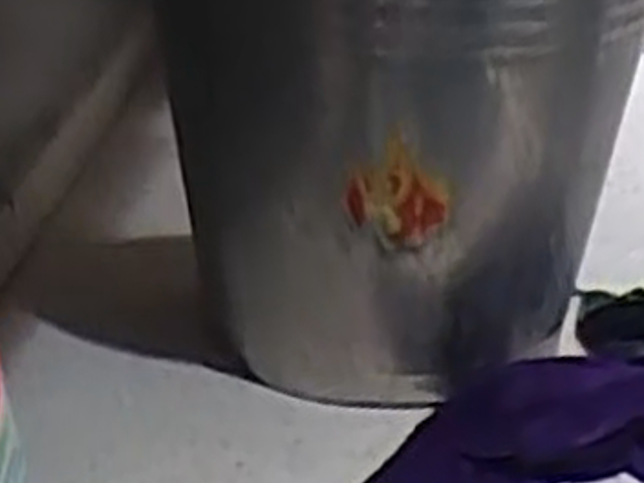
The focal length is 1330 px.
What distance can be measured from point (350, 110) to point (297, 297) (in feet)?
0.34

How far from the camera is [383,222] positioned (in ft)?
2.17

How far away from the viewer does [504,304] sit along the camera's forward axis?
68.6 centimetres

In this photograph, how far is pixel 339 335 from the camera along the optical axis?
2.276 feet

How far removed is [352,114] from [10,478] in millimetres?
242

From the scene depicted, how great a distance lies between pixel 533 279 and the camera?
2.251 ft

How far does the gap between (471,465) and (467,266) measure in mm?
100

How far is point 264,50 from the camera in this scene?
697 millimetres

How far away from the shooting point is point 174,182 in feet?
3.14

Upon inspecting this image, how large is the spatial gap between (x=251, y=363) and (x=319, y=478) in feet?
0.35

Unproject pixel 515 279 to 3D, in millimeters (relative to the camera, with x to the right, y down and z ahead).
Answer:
(100, 19, 679)

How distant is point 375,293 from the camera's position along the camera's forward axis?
2.200 ft

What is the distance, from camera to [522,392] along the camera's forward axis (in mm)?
668

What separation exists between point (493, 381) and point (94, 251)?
322 mm

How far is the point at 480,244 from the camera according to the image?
67.1 centimetres

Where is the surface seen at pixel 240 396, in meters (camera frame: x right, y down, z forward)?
(-0.044, 0.085, 0.737)

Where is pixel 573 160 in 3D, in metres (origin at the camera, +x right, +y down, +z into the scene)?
(0.130, -0.042, 0.675)
